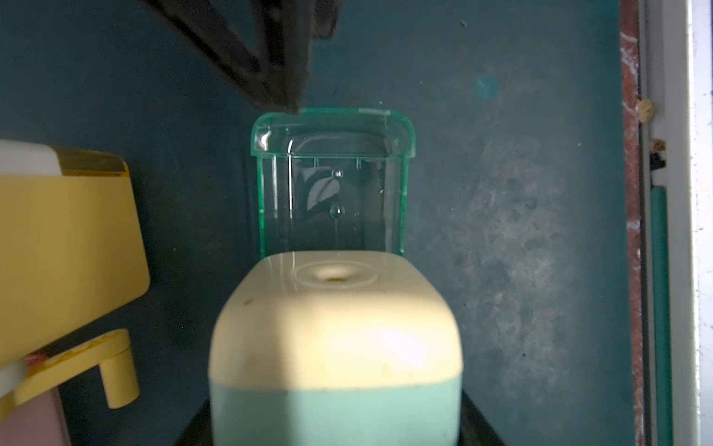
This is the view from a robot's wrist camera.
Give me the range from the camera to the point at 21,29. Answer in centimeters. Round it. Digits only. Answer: 13
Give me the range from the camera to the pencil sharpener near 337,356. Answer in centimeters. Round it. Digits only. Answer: 6
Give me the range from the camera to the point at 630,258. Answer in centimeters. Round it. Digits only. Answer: 13
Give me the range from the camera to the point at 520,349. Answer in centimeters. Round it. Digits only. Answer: 14
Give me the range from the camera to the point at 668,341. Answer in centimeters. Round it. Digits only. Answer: 14
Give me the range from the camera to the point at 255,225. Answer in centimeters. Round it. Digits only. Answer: 13
